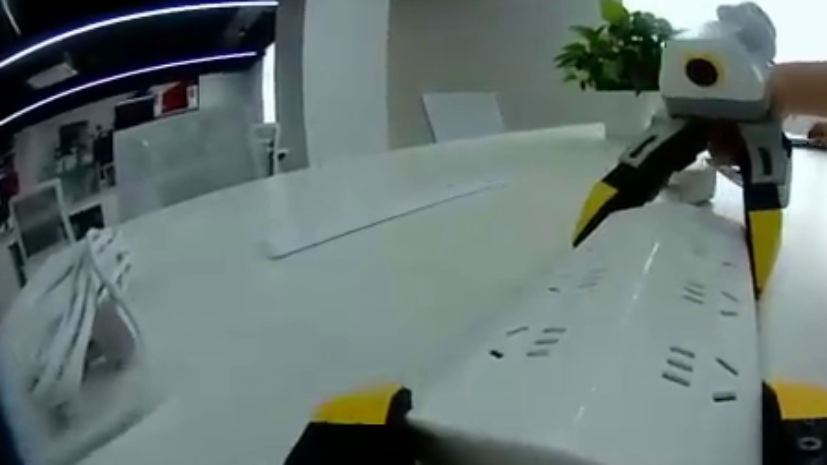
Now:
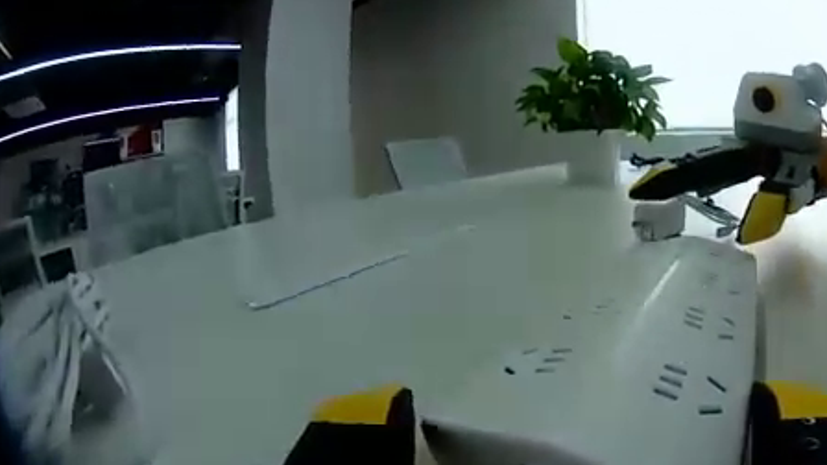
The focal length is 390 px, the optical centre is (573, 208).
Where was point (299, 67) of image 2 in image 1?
[338, 21]
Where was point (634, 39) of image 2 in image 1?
[677, 2]
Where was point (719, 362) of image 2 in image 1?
[725, 342]
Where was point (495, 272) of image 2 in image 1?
[517, 229]
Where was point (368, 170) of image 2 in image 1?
[403, 122]
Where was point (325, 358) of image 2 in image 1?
[333, 310]
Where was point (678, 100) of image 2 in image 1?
hidden
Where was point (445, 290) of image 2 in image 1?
[463, 246]
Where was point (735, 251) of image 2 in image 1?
moved
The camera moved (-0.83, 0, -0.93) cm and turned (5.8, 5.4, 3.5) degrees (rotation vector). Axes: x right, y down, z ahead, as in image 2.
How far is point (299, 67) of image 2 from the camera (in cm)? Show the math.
In image 1: (338, 21)
Lens distortion: too large to triangulate
Depth ≈ 206.1 cm
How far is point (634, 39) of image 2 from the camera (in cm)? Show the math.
In image 1: (677, 2)
Lens distortion: too large to triangulate
Depth ≈ 237.3 cm
